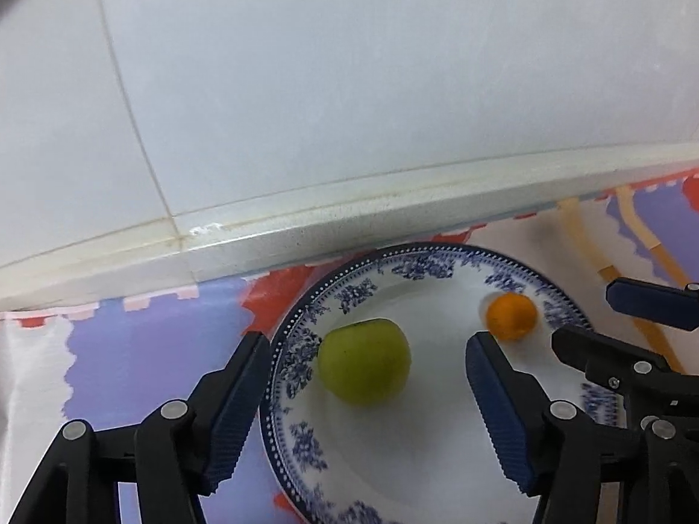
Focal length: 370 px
Operator: Suppose the image is rotated so its right edge becomes the top edge. Would the green apple be above or below the small orange seen at (511, 316)?
(1) below
(2) above
Robot: 1
Operator: Measured horizontally, which is nearer the left border of the photo: the small orange seen at (511, 316) or the green apple?
(1) the small orange
(2) the green apple
Robot: 2
